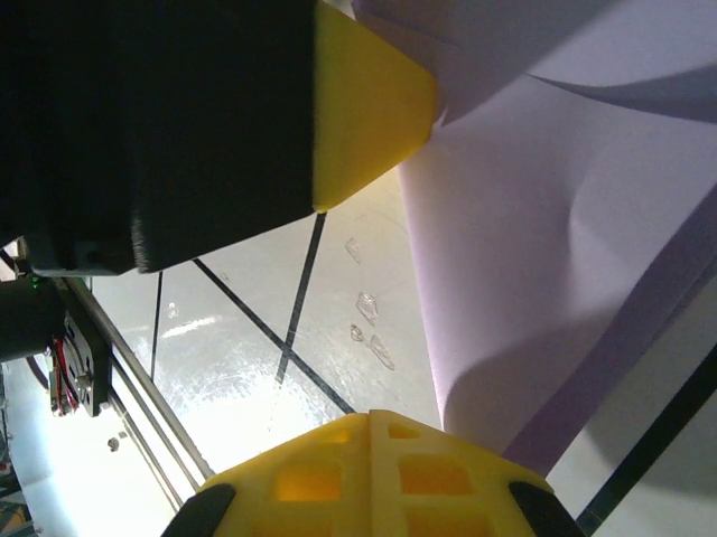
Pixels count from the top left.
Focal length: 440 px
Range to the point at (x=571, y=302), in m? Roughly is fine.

0.09

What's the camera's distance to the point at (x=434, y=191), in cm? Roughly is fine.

11

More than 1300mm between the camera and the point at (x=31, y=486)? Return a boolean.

false

